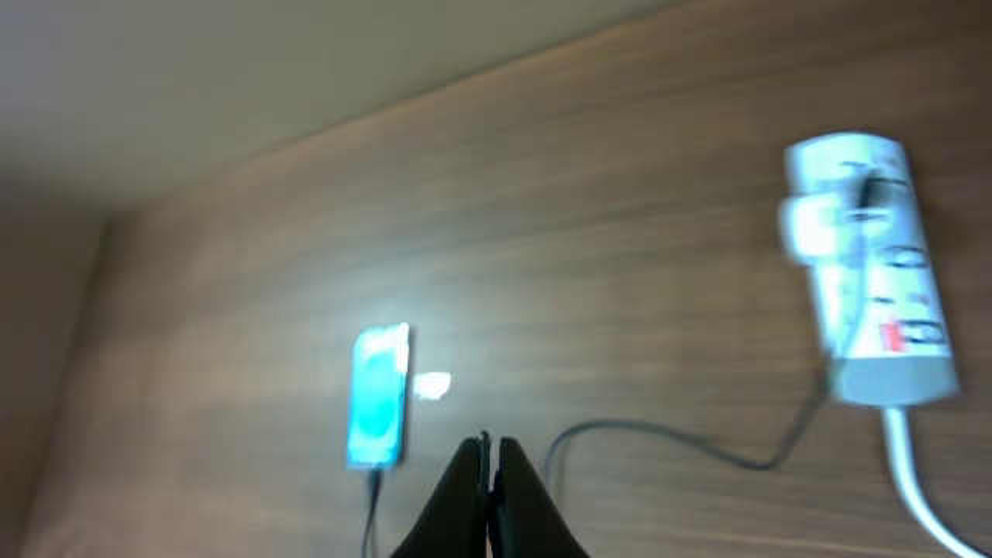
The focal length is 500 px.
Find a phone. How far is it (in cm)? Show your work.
Location: (380, 361)
Opposite edges: (373, 466), (383, 327)
Apparent span = √((383 - 373)² + (466 - 327)²) = 139 px
Real span ≈ 15.0 cm
Distance from the camera = focal length × real span / apparent span = 500 × 15.0 / 139 = 54.0 cm
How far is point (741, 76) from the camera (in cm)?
47.0
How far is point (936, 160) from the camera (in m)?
0.38
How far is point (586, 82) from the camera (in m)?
0.55
